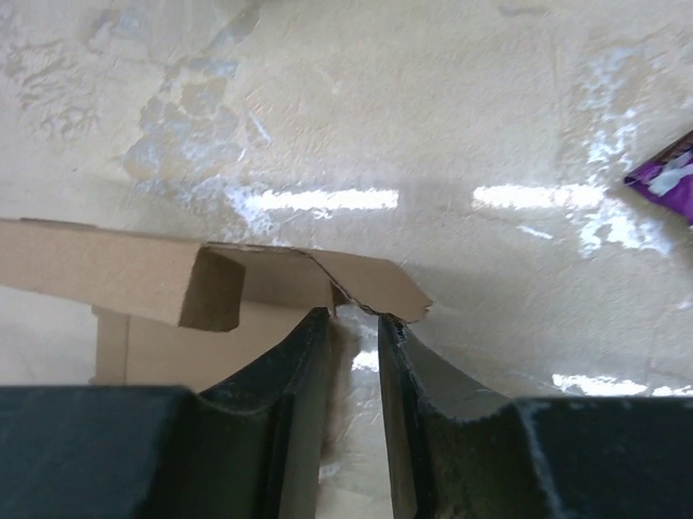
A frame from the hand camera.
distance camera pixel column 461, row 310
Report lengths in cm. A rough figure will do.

17cm

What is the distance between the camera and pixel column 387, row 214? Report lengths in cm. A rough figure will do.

18cm

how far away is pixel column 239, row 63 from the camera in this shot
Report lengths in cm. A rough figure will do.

21cm

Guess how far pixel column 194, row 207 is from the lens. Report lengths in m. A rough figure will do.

0.22m

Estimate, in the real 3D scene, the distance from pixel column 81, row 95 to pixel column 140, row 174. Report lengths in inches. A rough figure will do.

3in

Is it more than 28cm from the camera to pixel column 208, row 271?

nope

